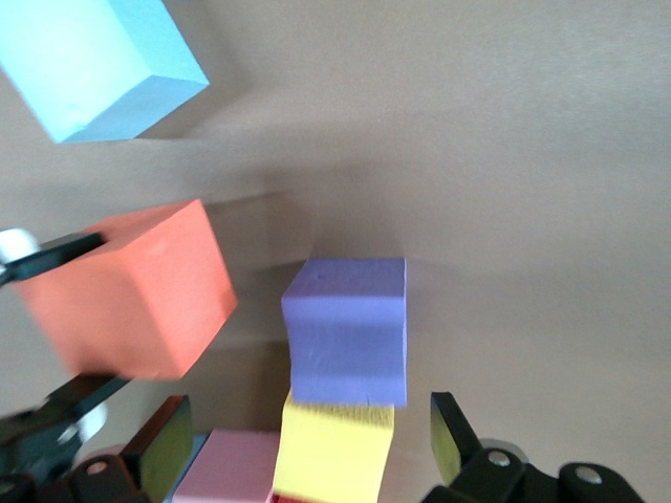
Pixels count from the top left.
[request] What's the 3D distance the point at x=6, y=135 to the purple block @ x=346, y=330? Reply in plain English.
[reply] Straight line: 0.250m.
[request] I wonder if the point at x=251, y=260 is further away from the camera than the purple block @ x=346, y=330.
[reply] yes
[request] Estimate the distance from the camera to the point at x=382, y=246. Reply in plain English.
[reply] Estimated at 0.239m.
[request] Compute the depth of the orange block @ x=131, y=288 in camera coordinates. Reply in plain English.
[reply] 0.176m.
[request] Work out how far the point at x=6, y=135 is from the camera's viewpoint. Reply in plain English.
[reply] I'd say 0.255m.
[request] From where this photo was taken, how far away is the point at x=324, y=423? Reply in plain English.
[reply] Close to 0.212m.
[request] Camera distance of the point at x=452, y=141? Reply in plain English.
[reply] The camera is 0.216m from the point at x=452, y=141.
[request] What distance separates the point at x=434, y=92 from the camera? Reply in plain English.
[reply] 0.210m, roughly.
